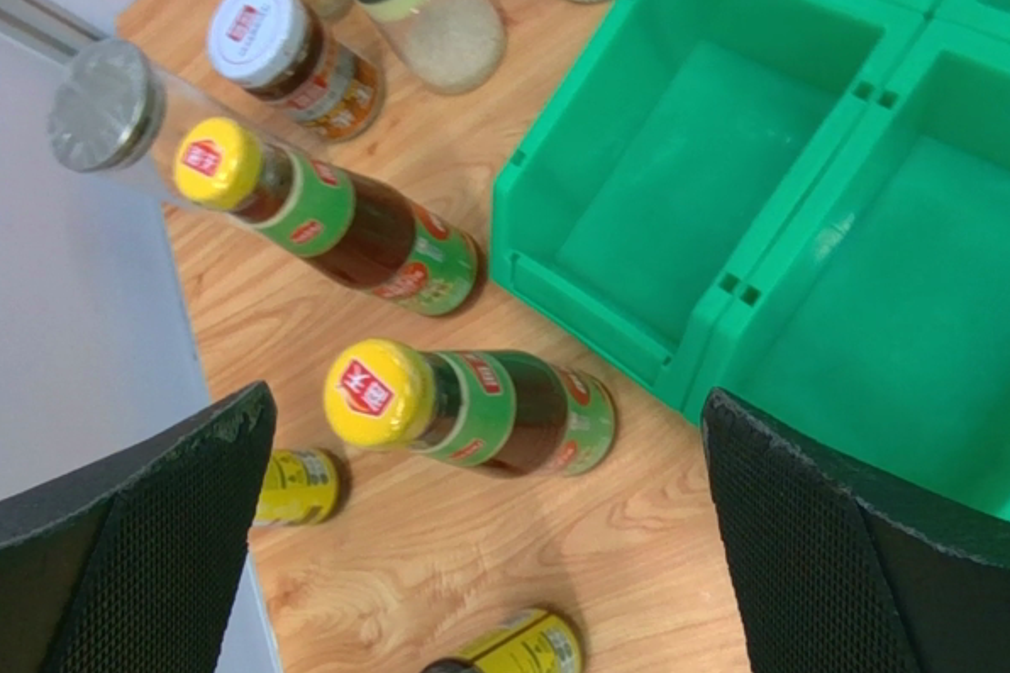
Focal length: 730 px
Query: For the yellow cap at pixel (382, 380), is its width over 1.9 centimeters?
Result: yes
Query: What does the jar at pixel (277, 51) measure across in cm? Number only.
Result: 5.4
Query: If you stretched a string from the yellow cap at pixel (382, 380) straight to the jar at pixel (277, 51), how long would it be in cm? Number only.
Result: 25.6
Query: width check, the brown bottle at pixel (336, 216) vs 6 centimeters: is it wider
Result: no
Query: how far away is the jar at pixel (277, 51) from the camera in this shot
Answer in cm. Number only.
Result: 39.3
Query: which is deeper the yellow cap at pixel (382, 380) or the brown bottle at pixel (336, 216)
Result: brown bottle
